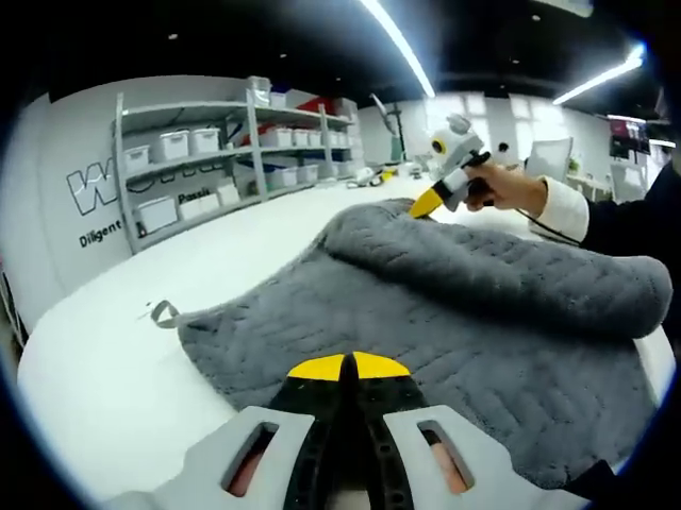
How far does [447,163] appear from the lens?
295 mm

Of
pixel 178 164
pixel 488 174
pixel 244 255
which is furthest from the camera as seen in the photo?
pixel 178 164

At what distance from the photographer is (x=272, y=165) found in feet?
10.632

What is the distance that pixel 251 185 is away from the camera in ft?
9.363

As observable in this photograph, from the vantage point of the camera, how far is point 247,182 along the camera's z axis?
9.157ft

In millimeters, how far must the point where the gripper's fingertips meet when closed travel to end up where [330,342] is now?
9

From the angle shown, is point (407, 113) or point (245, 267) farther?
point (407, 113)

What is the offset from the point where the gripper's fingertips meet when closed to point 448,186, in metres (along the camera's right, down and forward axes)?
(0.133, -0.136, 0.129)

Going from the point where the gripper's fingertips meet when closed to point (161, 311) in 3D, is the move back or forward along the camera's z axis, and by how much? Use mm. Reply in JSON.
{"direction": "forward", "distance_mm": 78}

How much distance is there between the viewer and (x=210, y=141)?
1666 millimetres

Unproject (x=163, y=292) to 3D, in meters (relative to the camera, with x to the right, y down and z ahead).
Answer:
(-0.271, 0.057, 0.254)

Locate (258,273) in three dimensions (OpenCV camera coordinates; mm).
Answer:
(-113, 24, 278)

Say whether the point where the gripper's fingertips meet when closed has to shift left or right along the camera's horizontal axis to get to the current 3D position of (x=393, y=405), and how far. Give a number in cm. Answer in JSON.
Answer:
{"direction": "right", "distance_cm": 2.0}

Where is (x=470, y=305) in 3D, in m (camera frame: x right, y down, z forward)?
(0.091, 0.036, 0.142)

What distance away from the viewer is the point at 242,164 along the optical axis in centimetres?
267.4

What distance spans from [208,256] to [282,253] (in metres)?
0.174

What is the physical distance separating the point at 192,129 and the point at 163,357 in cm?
285.0

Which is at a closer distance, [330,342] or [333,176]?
[330,342]

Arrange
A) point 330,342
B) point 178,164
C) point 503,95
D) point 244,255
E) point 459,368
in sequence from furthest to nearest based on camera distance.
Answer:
1. point 503,95
2. point 178,164
3. point 244,255
4. point 330,342
5. point 459,368

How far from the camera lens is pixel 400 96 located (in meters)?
4.707

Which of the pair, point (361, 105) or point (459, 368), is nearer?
point (459, 368)

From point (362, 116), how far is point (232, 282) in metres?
6.128

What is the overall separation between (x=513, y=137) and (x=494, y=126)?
0.562 meters

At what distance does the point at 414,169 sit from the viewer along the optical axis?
1.478 meters

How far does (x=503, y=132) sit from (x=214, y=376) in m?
6.353

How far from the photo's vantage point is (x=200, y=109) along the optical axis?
5.112 feet

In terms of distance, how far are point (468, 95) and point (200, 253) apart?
639.8cm
